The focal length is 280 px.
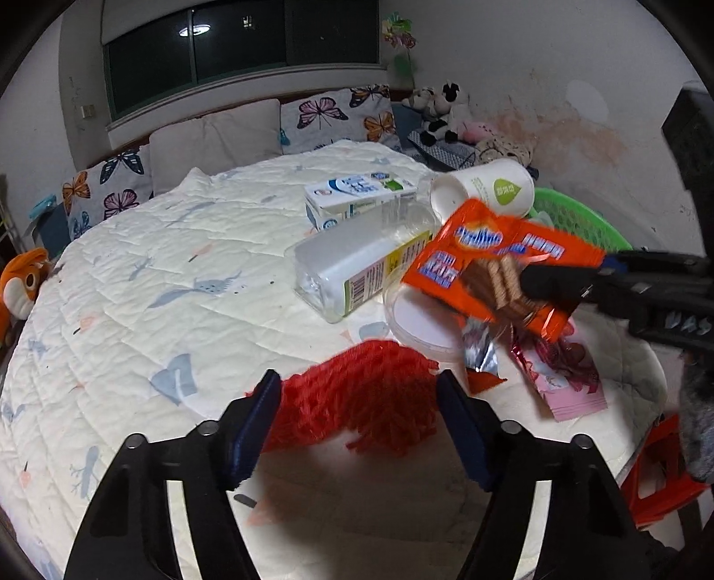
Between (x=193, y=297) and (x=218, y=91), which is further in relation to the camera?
(x=218, y=91)

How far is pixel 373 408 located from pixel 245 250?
0.215 metres

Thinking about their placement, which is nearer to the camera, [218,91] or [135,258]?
[135,258]

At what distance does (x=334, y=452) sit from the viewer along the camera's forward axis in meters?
0.132

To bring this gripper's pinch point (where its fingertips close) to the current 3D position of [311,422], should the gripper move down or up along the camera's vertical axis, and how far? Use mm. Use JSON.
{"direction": "down", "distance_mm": 22}

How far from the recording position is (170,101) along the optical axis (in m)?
1.107

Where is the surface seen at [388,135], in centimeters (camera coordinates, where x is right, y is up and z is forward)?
(15.2, 78.9, 111.5)

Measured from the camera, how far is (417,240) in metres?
0.212

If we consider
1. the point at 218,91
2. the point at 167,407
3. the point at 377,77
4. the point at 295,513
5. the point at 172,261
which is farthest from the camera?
the point at 377,77

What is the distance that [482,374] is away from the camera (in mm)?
143

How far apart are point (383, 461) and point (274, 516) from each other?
6.6cm

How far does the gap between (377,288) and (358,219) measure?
0.218 feet

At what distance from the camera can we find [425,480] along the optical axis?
11.9 cm

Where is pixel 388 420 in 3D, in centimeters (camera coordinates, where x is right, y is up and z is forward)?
(1.5, -5.4, 11.8)

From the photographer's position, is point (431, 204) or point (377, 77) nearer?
point (431, 204)

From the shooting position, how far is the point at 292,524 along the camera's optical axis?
0.102 metres

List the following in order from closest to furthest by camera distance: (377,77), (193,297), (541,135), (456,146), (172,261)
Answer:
(193,297) → (172,261) → (541,135) → (456,146) → (377,77)

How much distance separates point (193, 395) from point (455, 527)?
0.177 metres

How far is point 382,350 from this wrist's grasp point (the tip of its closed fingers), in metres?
0.018

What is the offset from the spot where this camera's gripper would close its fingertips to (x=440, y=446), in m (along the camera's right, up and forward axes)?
(0.047, -0.044, 0.001)

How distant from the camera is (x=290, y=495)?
0.113 meters

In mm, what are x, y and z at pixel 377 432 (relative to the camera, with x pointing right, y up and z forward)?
(10, -60, 118)

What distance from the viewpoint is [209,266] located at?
24.9 cm

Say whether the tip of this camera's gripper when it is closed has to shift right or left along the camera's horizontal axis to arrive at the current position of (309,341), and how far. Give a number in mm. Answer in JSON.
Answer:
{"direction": "left", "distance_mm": 31}

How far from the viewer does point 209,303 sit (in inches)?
8.42

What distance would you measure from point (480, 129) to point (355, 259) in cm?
119.8

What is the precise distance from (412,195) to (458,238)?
0.402 ft
